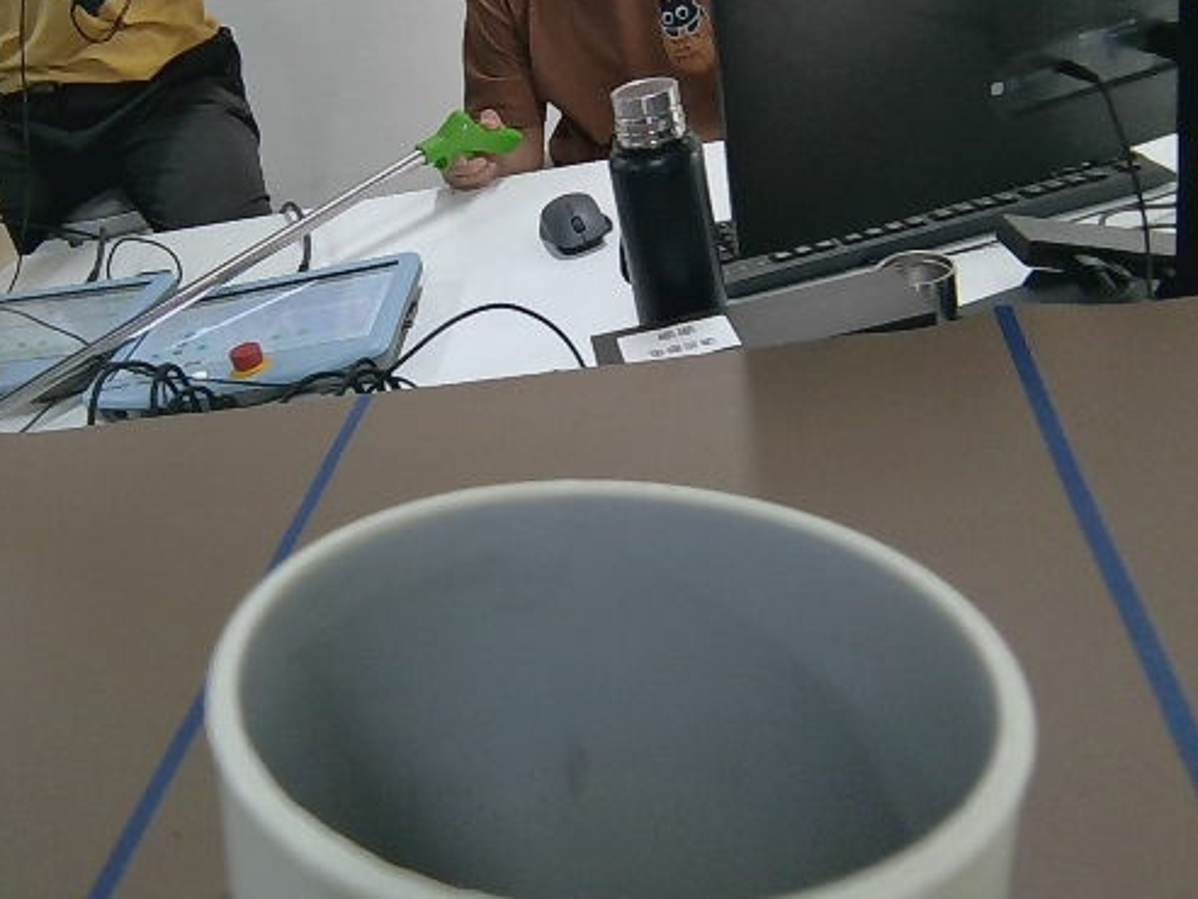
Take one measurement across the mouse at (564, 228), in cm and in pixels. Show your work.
Physical size ~ 7.0 cm
Edge pixels: (540, 241), (601, 210)
Apparent size = sqrt((601 - 540)**2 + (241 - 210)**2) = 68 px
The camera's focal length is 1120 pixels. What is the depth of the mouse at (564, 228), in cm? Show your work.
Depth = focal length * physical size / apparent size = 1120 * 7.0 / 68 = 115.3 cm
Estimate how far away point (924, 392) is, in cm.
60.8
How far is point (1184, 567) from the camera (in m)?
0.457
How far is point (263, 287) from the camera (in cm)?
117.4
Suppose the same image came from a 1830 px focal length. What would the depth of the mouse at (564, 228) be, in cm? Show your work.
Depth = focal length * physical size / apparent size = 1830 * 7.0 / 68 = 188.4 cm
